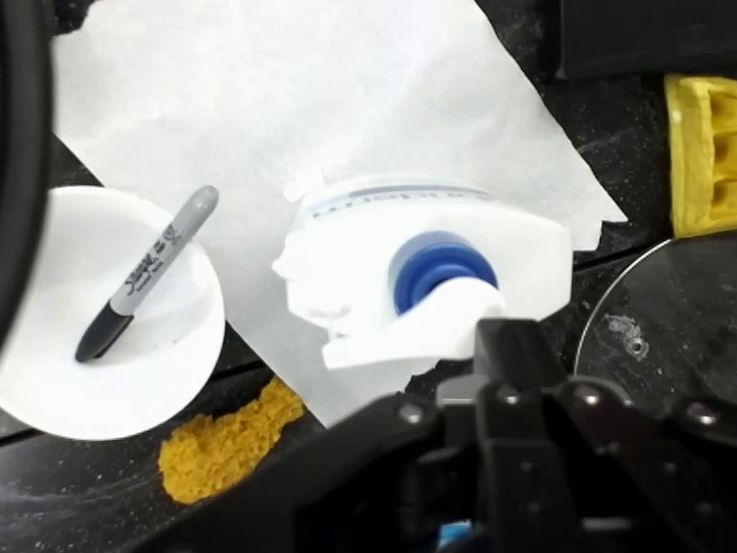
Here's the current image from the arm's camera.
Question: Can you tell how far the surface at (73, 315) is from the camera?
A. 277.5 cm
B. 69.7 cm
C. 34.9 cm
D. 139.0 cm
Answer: C.

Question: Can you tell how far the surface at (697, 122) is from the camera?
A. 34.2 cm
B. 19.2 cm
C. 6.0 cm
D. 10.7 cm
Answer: A.

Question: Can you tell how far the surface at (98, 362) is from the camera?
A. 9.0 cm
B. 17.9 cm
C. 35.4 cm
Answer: C.

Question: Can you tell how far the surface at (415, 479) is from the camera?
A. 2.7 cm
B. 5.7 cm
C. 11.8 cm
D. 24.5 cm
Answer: C.

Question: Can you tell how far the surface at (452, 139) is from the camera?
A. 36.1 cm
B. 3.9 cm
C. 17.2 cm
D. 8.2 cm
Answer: A.

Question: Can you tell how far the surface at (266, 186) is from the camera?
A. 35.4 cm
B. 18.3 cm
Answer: A.

